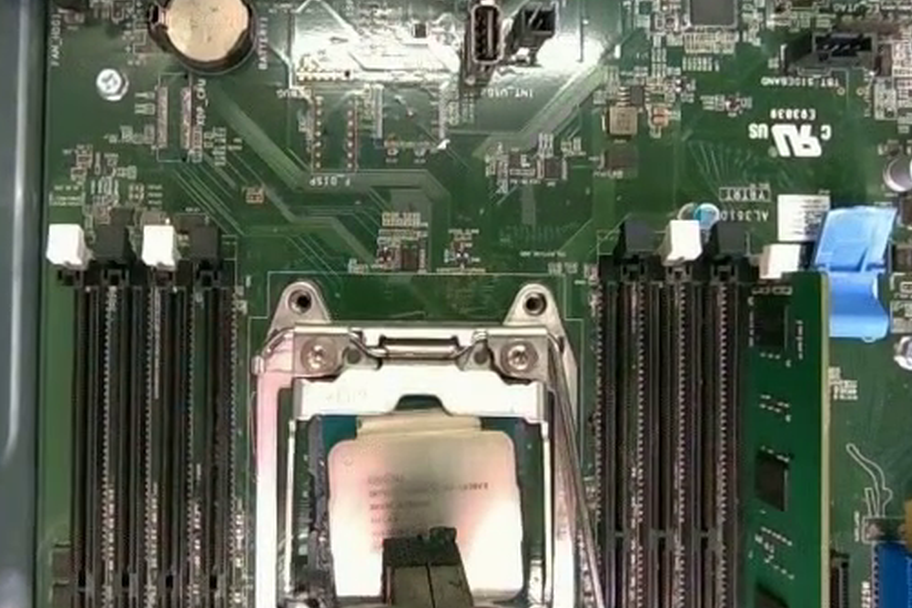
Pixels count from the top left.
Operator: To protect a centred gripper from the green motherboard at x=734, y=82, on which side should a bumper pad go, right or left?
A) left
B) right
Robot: B
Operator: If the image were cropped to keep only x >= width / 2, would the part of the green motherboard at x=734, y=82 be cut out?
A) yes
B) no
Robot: B
